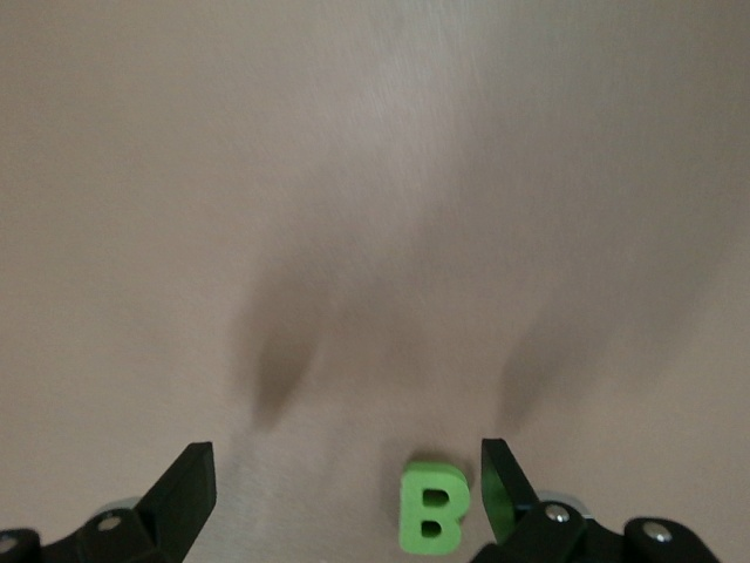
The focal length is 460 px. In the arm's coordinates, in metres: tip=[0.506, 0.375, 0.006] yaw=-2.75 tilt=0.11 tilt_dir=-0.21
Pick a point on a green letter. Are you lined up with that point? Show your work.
Green letter: pixel (436, 497)
Going straight down, the gripper lands at: (350, 441)
Offset right in the image ≈ 0.032 m
Offset up in the image ≈ -0.020 m
Image right, in the arm's axes = (cos(yaw), sin(yaw)) = (cos(-2.75), sin(-2.75)) = (-0.924, -0.382)
Image up, in the arm's axes = (-sin(yaw), cos(yaw)) = (0.382, -0.924)
Move = offset right · image right + offset up · image up = 0.032 · (-0.924, -0.382) + (-0.020) · (0.382, -0.924) = (-0.037, 0.006) m
Target = tip + move = (0.506, 0.375) + (-0.037, 0.006) = (0.469, 0.381) m
Distance to move = √((-0.037)² + 0.006²) = 0.037 m
Lined up (within 0.02 m)? 0.037 ≥ 0.02, so no
